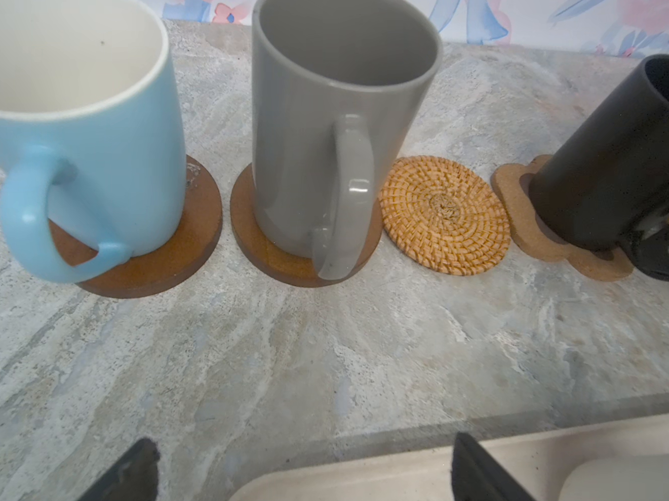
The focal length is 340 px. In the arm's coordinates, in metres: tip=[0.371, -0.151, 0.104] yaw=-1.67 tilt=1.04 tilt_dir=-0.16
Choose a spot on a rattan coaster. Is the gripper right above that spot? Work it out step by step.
Rattan coaster: at (446, 221)
Going straight down, the gripper lands at: (277, 474)
Offset right in the picture: about 0.124 m
Offset up in the picture: about 0.155 m
Picture right, in the arm's axes = (cos(yaw), sin(yaw)) = (cos(-1.67), sin(-1.67)) = (-0.099, -0.995)
Picture up, in the arm's axes = (-sin(yaw), cos(yaw)) = (0.995, -0.099)
Move = offset right * picture right + offset up * picture up = 0.124 * (-0.099, -0.995) + 0.155 * (0.995, -0.099) = (0.142, -0.139) m
New position = tip + move = (0.371, -0.151) + (0.142, -0.139) = (0.513, -0.290) m
Length of the move = sqrt(0.142^2 + (-0.139)^2) = 0.199 m
Lined up (within 0.02 m)? 0.199 >= 0.02, so no
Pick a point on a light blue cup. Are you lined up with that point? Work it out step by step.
Light blue cup: at (44, 61)
Going straight down, the gripper lands at: (277, 474)
Offset right in the picture: about -0.119 m
Offset up in the picture: about 0.152 m
Picture right, in the arm's axes = (cos(yaw), sin(yaw)) = (cos(-1.67), sin(-1.67)) = (-0.099, -0.995)
Picture up, in the arm's axes = (-sin(yaw), cos(yaw)) = (0.995, -0.099)
Move = offset right * picture right + offset up * picture up = -0.119 * (-0.099, -0.995) + 0.152 * (0.995, -0.099) = (0.163, 0.103) m
New position = tip + move = (0.371, -0.151) + (0.163, 0.103) = (0.534, -0.048) m
Length of the move = sqrt(0.163^2 + 0.103^2) = 0.193 m
Lined up (within 0.02 m)? 0.193 >= 0.02, so no
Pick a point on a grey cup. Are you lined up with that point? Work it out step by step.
Grey cup: at (345, 44)
Going straight down, the gripper lands at: (277, 474)
Offset right in the picture: about 0.024 m
Offset up in the picture: about 0.177 m
Picture right, in the arm's axes = (cos(yaw), sin(yaw)) = (cos(-1.67), sin(-1.67)) = (-0.099, -0.995)
Picture up, in the arm's axes = (-sin(yaw), cos(yaw)) = (0.995, -0.099)
Move = offset right * picture right + offset up * picture up = 0.024 * (-0.099, -0.995) + 0.177 * (0.995, -0.099) = (0.174, -0.041) m
New position = tip + move = (0.371, -0.151) + (0.174, -0.041) = (0.545, -0.192) m
Length of the move = sqrt(0.174^2 + (-0.041)^2) = 0.179 m
Lined up (within 0.02 m)? 0.179 >= 0.02, so no
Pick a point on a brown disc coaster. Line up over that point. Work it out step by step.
Brown disc coaster: at (159, 270)
Going straight down, the gripper lands at: (277, 474)
Offset right in the picture: about -0.073 m
Offset up in the picture: about 0.099 m
Picture right, in the arm's axes = (cos(yaw), sin(yaw)) = (cos(-1.67), sin(-1.67)) = (-0.099, -0.995)
Picture up, in the arm's axes = (-sin(yaw), cos(yaw)) = (0.995, -0.099)
Move = offset right * picture right + offset up * picture up = -0.073 * (-0.099, -0.995) + 0.099 * (0.995, -0.099) = (0.106, 0.063) m
New position = tip + move = (0.371, -0.151) + (0.106, 0.063) = (0.477, -0.088) m
Length of the move = sqrt(0.106^2 + 0.063^2) = 0.123 m
Lined up already (within 0.02 m)? 0.123 >= 0.02, so no
